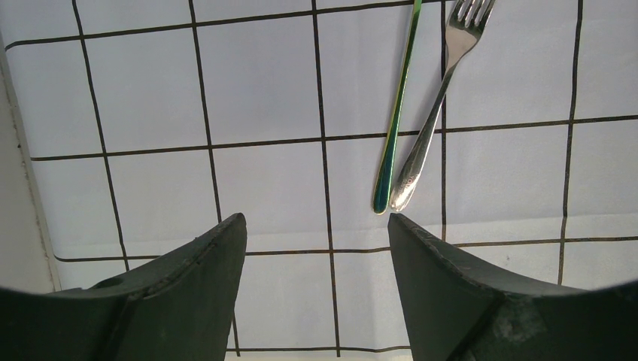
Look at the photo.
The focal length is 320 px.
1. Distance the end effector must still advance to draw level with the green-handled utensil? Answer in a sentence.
The along-axis distance from the fingertips to the green-handled utensil works out to 6.5 centimetres.
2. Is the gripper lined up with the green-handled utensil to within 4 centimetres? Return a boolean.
false
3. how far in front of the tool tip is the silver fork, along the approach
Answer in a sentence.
The silver fork lies ahead of the gripper tips, along the gripper axis, by 12.9 centimetres.
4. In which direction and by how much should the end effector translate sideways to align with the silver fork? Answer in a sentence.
Lining my fingers up with the silver fork takes a sideways move of 9.7 centimetres to the right.
